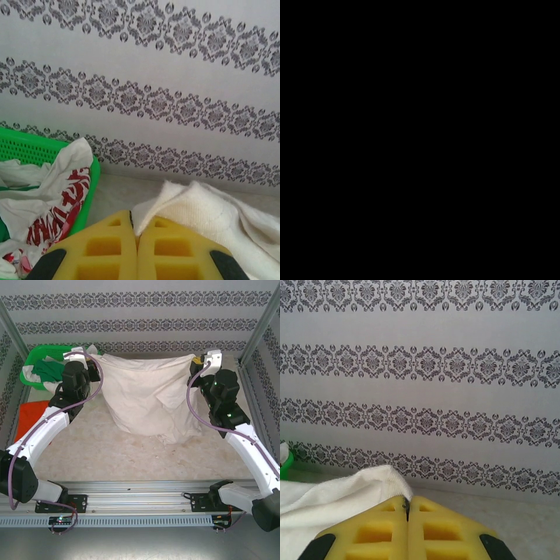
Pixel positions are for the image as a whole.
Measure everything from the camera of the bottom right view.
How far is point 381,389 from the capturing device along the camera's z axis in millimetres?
514

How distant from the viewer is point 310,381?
53.6 centimetres

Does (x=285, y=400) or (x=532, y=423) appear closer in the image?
(x=532, y=423)

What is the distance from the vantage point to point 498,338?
430mm

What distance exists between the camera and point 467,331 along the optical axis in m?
0.43

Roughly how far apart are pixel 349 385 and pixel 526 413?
1.278ft

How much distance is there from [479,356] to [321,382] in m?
0.36

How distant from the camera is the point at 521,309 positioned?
40.4cm

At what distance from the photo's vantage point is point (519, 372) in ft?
1.48

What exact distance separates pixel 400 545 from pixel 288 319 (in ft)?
1.84

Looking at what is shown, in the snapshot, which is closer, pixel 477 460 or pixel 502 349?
pixel 502 349

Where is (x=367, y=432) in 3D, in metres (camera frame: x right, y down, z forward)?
(-0.134, 0.032, 0.574)

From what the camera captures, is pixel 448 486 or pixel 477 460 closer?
pixel 477 460

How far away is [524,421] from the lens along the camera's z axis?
1.617ft

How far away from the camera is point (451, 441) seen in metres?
0.55

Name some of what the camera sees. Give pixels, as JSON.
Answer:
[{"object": "cream-white t-shirt", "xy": [320, 508]}]

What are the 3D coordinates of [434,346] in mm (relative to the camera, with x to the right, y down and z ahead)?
(29, -145, 454)

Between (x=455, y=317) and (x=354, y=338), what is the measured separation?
208mm
